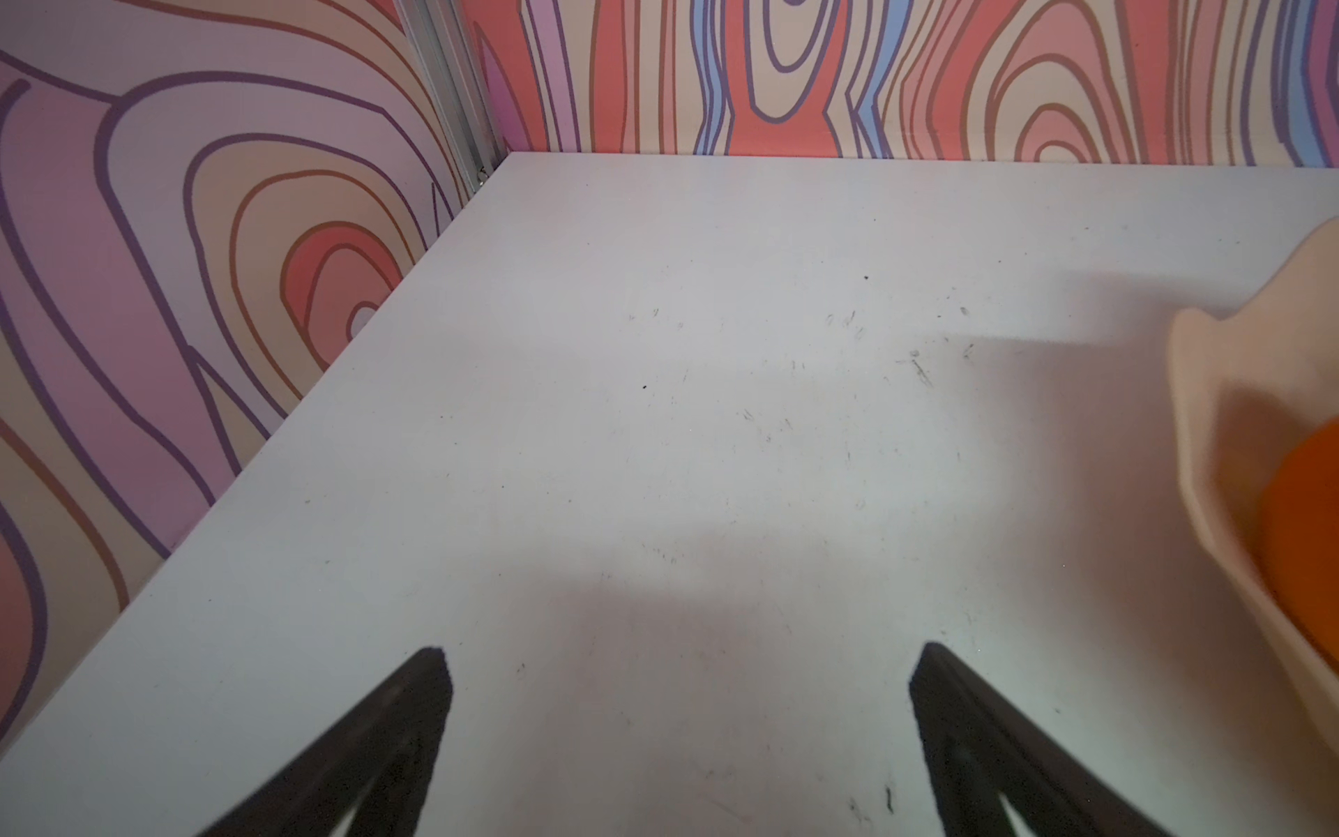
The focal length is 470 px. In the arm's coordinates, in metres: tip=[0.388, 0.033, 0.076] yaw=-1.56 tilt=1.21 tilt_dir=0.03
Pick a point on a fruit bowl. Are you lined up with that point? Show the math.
Fruit bowl: at (1224, 388)
Spot straight below the gripper: (680, 748)
Offset right in the picture ~ 0.185 m
Offset up in the picture ~ 0.082 m
Picture right, in the arm's axes = (cos(yaw), sin(yaw)) = (cos(-1.56), sin(-1.56)) = (0.011, -1.000)
Picture up, in the arm's axes = (-sin(yaw), cos(yaw)) = (1.000, 0.011)
Move = offset right * picture right + offset up * picture up = 0.185 * (0.011, -1.000) + 0.082 * (1.000, 0.011) = (0.084, -0.184) m
Target = tip + move = (0.388, 0.033) + (0.084, -0.184) = (0.472, -0.151) m
Distance to move = sqrt(0.084**2 + (-0.184)**2) = 0.202 m
Lined up (within 0.02 m)? 0.202 >= 0.02, so no
